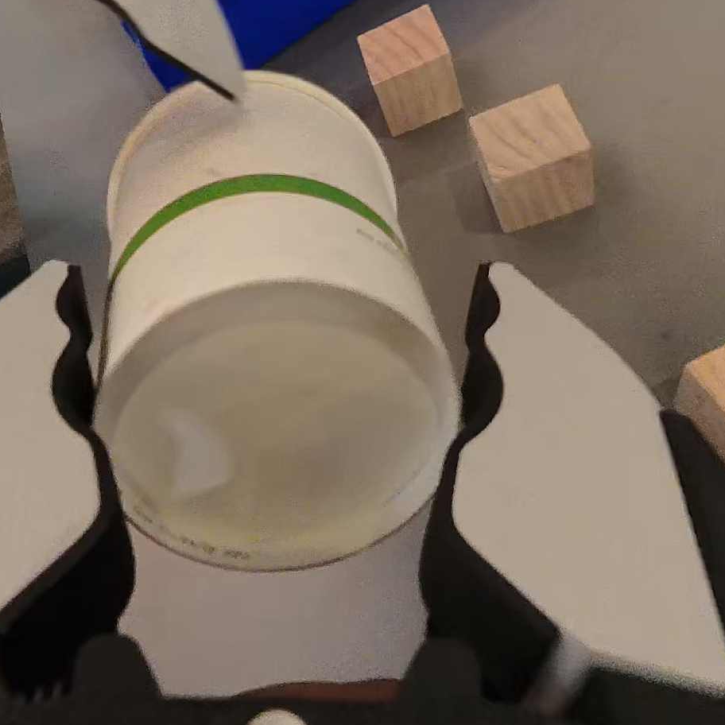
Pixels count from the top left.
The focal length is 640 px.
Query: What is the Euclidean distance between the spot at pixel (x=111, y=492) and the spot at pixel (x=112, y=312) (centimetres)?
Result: Somewhere around 4.6 cm.
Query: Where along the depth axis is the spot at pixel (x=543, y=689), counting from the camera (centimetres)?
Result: The camera is 7.1 cm from the spot at pixel (x=543, y=689).
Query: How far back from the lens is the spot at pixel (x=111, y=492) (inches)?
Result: Estimated at 2.9 in.
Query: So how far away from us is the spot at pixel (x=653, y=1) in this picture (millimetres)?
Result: Approximately 323 mm.
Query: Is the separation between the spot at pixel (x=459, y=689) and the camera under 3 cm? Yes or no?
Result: no
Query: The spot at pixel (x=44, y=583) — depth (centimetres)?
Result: That's 6.3 cm.
